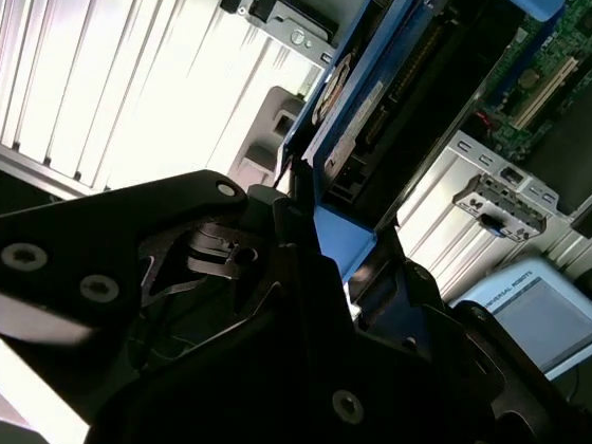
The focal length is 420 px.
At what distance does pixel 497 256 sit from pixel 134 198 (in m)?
0.578

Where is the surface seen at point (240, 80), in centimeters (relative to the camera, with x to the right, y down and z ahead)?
(-6.3, -16.1, 48.0)

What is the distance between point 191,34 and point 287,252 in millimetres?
435

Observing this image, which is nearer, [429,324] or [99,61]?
[429,324]

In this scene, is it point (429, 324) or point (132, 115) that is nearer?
point (429, 324)

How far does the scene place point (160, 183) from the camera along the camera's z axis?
98mm

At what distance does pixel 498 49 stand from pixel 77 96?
1.659ft

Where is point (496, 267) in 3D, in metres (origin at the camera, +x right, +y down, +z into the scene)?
(0.282, 0.065, 0.577)

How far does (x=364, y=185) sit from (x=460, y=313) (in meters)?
0.049

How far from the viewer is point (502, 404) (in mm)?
100

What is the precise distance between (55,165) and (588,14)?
63.2 centimetres

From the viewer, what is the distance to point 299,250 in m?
0.095

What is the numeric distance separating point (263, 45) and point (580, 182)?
34.5 centimetres

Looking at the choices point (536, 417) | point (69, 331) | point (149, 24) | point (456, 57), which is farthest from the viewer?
point (149, 24)

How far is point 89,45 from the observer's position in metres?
0.471

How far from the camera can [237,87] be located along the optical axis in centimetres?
48.4

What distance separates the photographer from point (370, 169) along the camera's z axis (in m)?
0.133

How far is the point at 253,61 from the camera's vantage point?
470 millimetres

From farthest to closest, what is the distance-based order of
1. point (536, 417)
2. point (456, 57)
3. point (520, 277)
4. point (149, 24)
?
point (520, 277), point (149, 24), point (456, 57), point (536, 417)

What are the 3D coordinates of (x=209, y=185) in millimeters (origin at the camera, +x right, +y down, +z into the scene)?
(-22, -9, 107)

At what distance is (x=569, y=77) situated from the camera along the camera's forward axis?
438 mm

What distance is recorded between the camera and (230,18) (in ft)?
1.475
